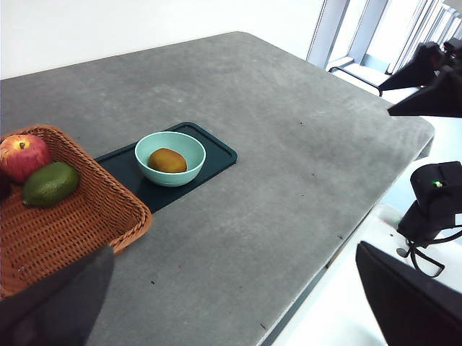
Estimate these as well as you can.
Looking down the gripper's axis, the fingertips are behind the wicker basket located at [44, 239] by 29.0 centimetres.
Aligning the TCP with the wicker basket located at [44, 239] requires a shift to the left.
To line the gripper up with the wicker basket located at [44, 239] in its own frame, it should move 26.7 centimetres left and 17.5 centimetres down.
